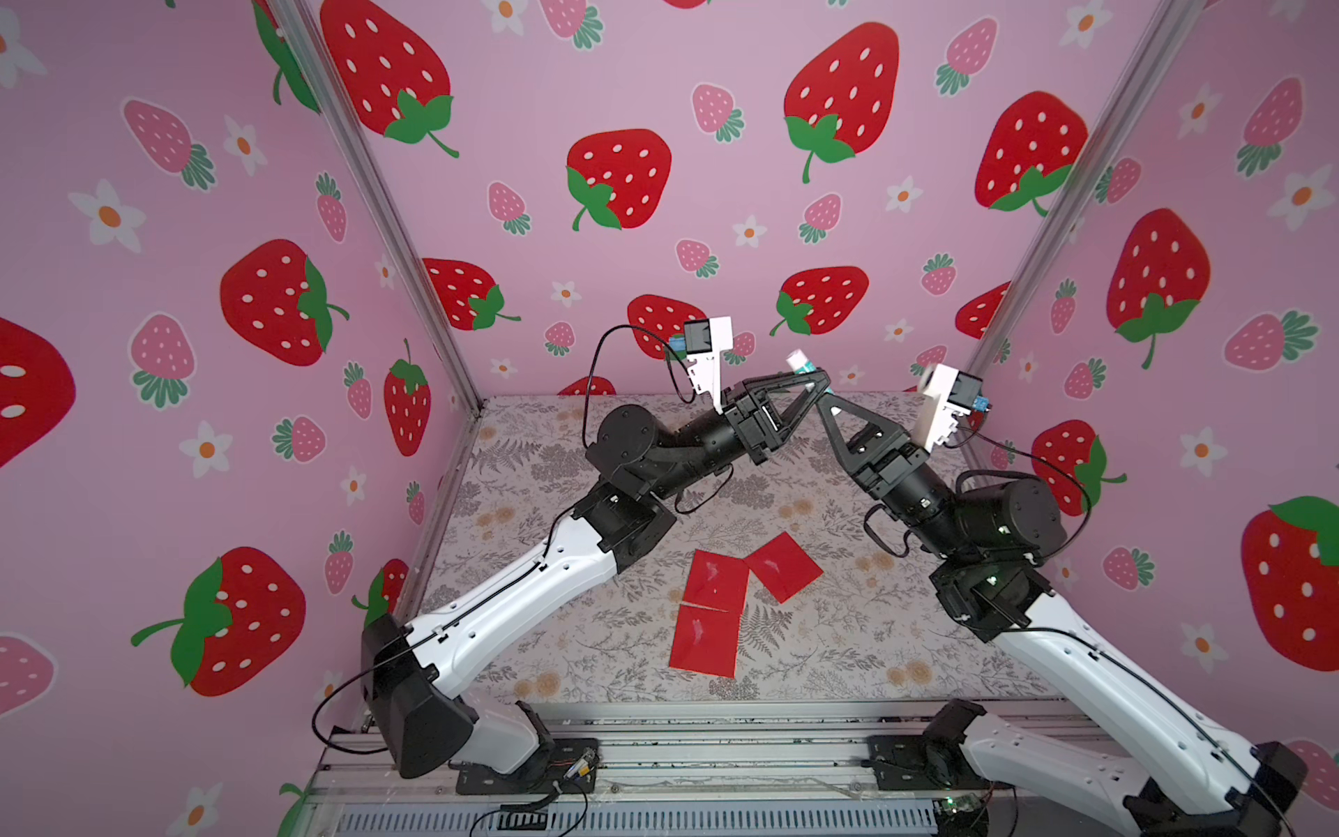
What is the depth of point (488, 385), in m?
1.236
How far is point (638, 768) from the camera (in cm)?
76.5
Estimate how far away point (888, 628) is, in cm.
89.1
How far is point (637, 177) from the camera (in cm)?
89.3
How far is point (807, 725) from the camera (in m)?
0.818
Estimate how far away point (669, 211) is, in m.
0.932
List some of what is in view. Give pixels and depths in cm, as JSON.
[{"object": "aluminium base rails", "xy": [677, 770], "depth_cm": 76.4}]
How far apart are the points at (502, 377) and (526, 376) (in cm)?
5.7
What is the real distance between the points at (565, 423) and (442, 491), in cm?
30.7
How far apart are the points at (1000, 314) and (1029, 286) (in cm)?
7.9
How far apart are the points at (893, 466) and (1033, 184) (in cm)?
76.4
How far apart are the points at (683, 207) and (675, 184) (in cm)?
4.2
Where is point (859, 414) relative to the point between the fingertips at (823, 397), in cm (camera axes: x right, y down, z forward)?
3.1, 1.9, -1.7
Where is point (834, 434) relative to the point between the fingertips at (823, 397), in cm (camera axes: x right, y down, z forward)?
0.8, 3.8, -1.2
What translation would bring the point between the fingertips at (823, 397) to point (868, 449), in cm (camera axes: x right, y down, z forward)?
3.9, 5.2, -1.6
